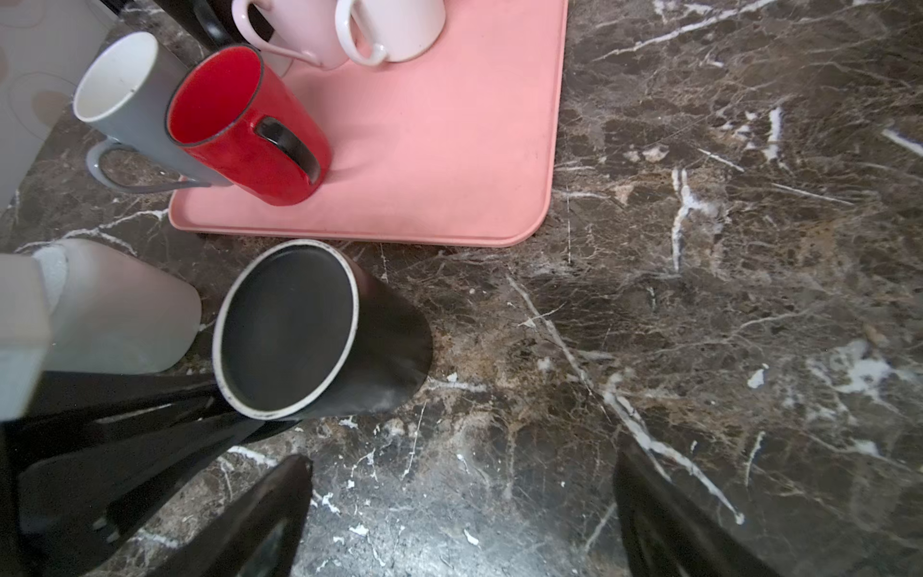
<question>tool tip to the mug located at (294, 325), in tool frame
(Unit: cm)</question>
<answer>left by 7.8 centimetres, up by 0.6 centimetres, forward by 6.3 centimetres</answer>
